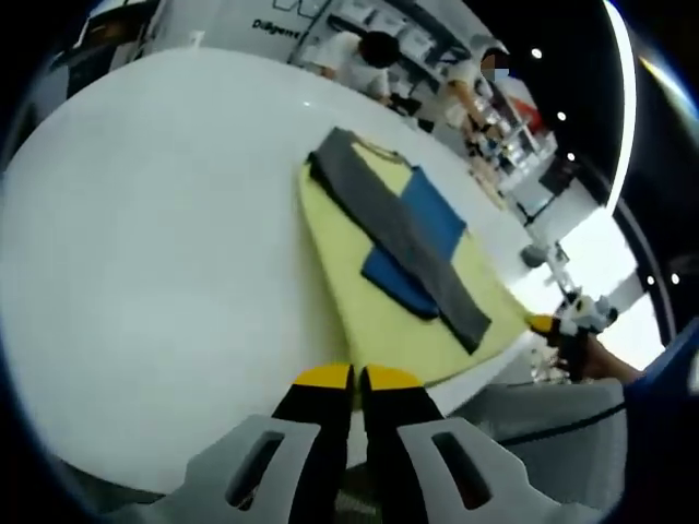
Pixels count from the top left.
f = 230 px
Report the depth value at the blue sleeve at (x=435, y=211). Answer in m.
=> 0.392 metres
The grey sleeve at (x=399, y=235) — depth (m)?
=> 0.261 metres
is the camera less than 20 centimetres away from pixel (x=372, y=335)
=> Yes
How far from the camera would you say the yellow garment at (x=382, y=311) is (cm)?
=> 18.7 centimetres
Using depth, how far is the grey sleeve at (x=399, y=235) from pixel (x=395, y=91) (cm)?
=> 257.9 centimetres
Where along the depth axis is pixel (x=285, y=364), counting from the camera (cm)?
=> 13.1 centimetres
